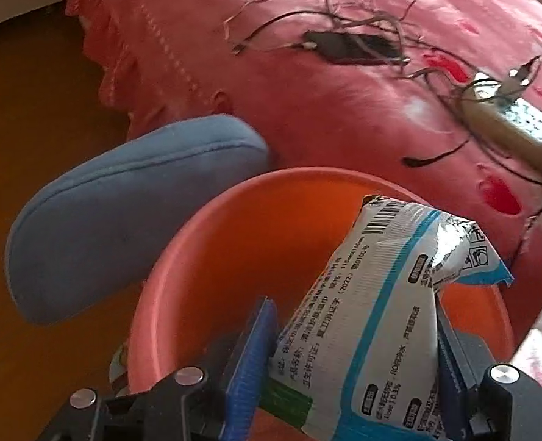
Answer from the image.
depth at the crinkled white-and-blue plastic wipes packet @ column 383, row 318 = 92 mm.
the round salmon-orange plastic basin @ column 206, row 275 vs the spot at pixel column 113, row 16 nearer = The round salmon-orange plastic basin @ column 206, row 275.
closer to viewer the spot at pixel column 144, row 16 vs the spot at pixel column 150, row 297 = The spot at pixel column 150, row 297.
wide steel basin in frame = No.
